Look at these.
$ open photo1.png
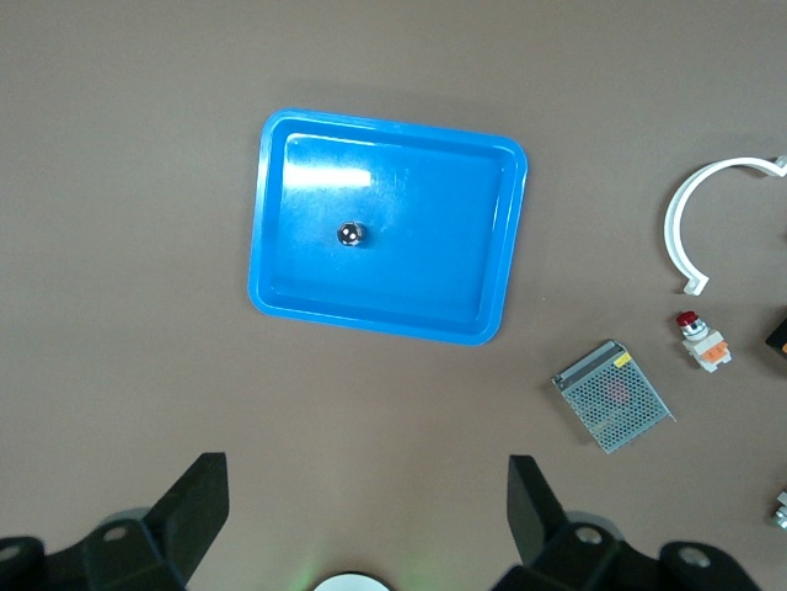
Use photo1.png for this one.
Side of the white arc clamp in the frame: right.
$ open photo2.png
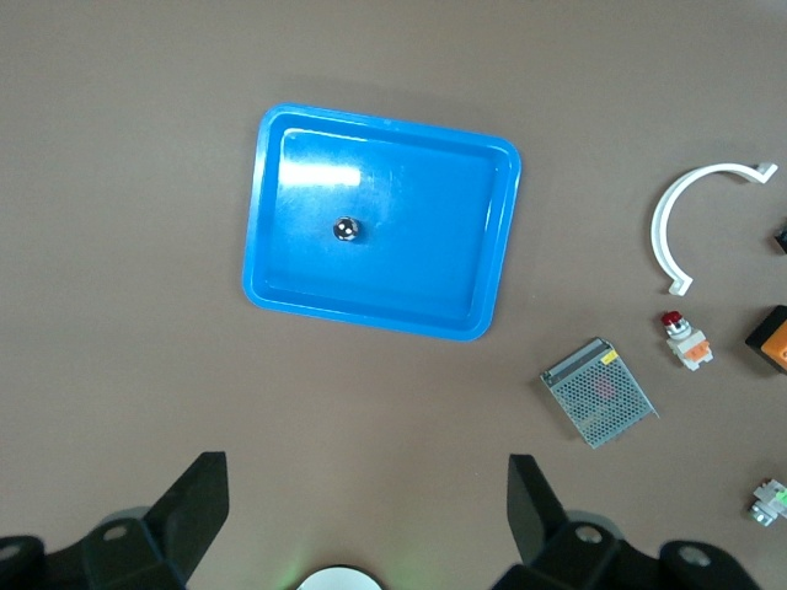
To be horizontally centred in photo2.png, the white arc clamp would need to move left.
